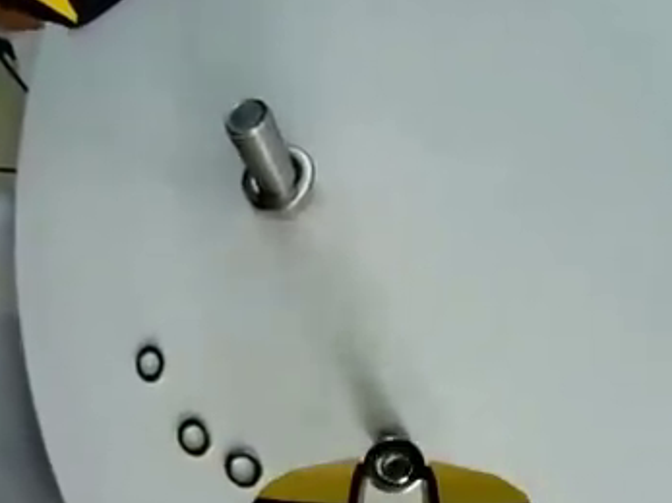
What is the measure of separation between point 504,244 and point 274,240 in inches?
4.51

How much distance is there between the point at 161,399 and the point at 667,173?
0.320 m

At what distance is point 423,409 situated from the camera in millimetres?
169

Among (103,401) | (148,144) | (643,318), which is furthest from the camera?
(148,144)

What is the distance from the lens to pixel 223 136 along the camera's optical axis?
0.765 ft

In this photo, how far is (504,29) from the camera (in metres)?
0.242

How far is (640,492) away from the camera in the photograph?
0.137 meters

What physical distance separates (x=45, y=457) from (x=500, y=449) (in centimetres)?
26.5

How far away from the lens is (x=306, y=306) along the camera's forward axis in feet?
0.630

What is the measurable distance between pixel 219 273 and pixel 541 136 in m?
0.192

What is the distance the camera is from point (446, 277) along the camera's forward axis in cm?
18.8

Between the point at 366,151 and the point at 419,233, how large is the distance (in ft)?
0.179

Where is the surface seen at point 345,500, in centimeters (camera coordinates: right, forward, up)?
(0.1, 7.7, -5.3)

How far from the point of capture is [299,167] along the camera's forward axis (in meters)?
0.199

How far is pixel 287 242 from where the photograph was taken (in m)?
0.204

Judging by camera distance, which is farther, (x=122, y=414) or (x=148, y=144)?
(x=148, y=144)

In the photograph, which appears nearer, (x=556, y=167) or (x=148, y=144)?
(x=556, y=167)

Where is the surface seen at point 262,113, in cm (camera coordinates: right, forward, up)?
(-2.9, 15.1, 5.3)

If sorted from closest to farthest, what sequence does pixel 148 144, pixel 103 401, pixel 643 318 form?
1. pixel 643 318
2. pixel 103 401
3. pixel 148 144

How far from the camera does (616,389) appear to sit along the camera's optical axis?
0.158m

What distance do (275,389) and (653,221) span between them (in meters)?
0.225

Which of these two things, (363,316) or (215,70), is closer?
(363,316)

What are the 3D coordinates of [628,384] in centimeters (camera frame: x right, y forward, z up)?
(14.3, 15.8, -6.3)
